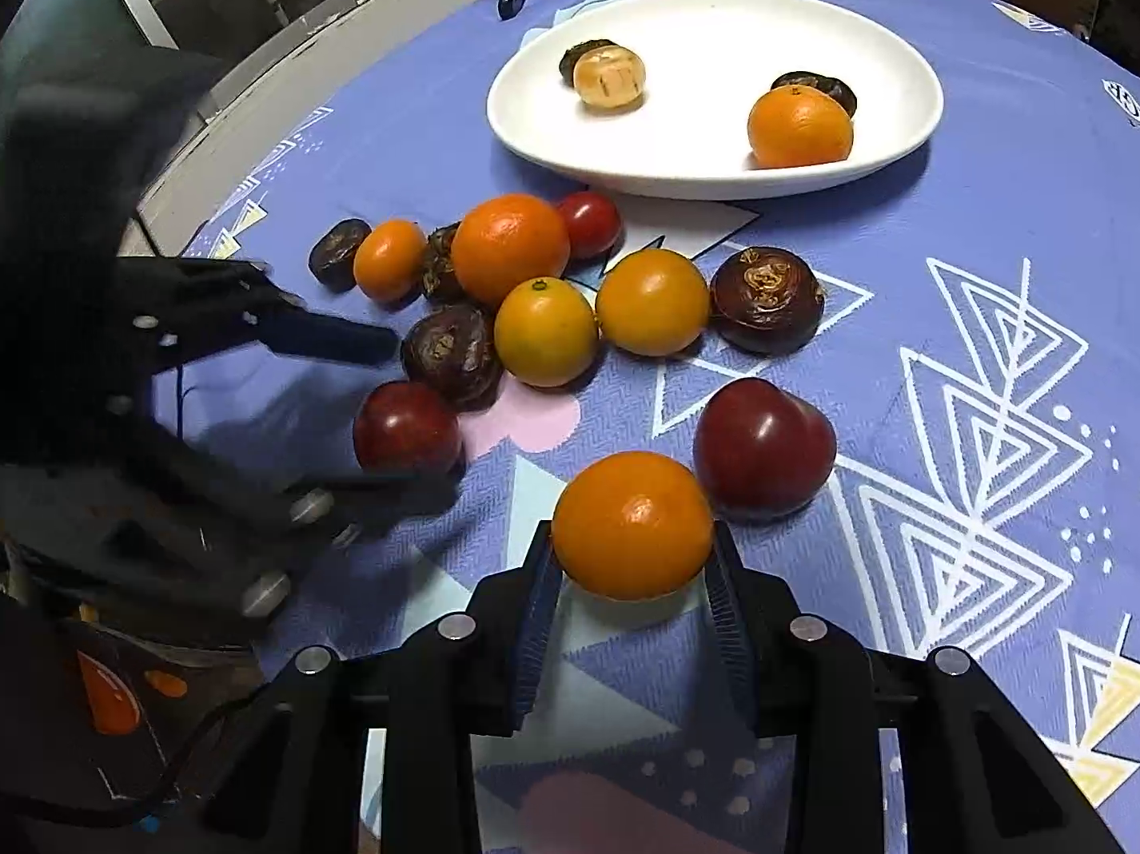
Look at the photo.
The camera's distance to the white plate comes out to 0.176 m.
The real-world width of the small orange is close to 0.037 m.
